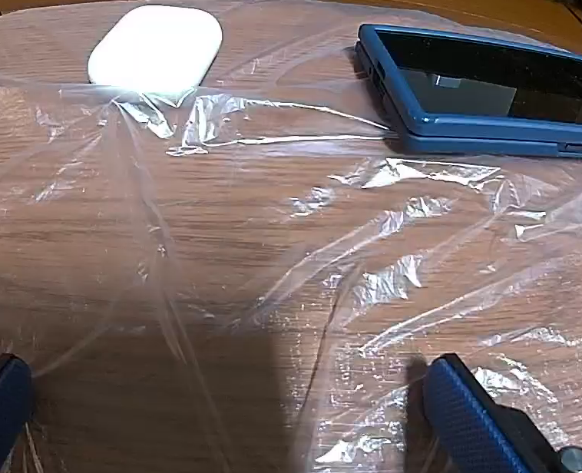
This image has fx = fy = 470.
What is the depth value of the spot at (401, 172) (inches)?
Somewhere near 6.2 inches.
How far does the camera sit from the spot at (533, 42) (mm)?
Its depth is about 205 millimeters.
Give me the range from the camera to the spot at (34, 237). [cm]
I'd say 12.7 centimeters.
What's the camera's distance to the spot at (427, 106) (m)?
Looks like 0.154 meters.
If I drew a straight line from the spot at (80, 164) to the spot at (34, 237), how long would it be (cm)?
Estimated: 3.1 centimeters.
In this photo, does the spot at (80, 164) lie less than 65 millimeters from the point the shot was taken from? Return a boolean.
false
